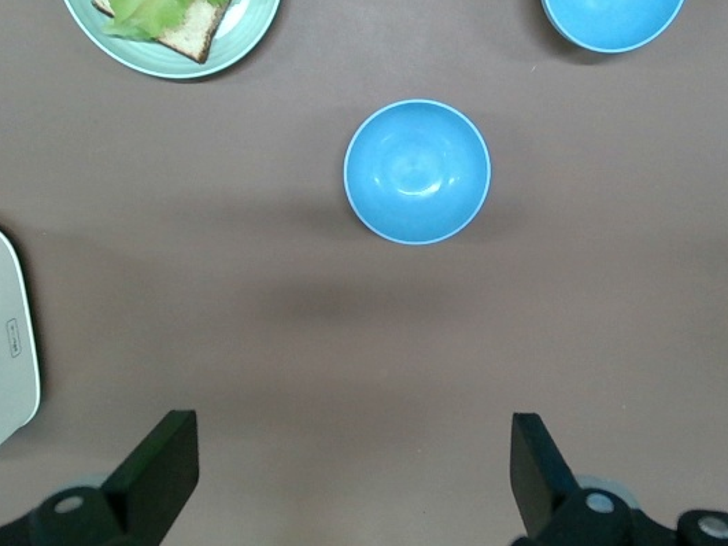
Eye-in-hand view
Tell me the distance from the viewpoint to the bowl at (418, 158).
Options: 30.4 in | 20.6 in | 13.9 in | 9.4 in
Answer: 20.6 in
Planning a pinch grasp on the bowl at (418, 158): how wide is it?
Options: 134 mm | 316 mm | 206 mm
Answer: 134 mm
